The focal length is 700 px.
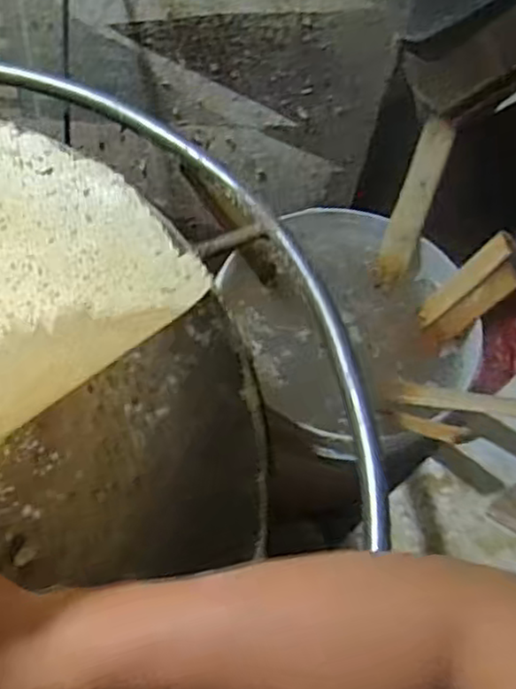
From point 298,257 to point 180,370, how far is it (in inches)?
6.20

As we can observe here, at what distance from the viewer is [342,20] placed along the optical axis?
795mm

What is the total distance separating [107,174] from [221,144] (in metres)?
0.36

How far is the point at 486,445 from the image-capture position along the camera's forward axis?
0.72m

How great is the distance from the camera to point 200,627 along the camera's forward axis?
1.111 feet

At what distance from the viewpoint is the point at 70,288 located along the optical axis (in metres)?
0.52

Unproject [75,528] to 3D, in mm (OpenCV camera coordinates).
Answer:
(-120, 120, 440)

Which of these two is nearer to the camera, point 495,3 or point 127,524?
point 127,524

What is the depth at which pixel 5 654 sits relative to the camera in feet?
1.02

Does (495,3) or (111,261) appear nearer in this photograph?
(111,261)

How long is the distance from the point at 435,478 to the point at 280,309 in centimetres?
24.3

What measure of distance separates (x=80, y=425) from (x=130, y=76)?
51.1 cm

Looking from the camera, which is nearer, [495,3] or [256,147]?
[256,147]

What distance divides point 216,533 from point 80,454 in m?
0.11

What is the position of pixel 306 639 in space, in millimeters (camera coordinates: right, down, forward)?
(22, 144, 336)

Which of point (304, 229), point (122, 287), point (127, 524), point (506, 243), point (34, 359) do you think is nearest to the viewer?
point (34, 359)

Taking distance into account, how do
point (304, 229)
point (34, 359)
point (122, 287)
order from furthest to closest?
point (304, 229)
point (122, 287)
point (34, 359)

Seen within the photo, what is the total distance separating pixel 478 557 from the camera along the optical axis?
665 mm

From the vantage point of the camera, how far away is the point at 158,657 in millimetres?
329

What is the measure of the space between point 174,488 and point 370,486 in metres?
0.14

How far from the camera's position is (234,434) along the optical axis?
18.87 inches

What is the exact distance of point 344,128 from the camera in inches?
35.28

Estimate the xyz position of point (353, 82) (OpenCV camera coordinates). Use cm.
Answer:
(10.6, -30.2, 85.1)
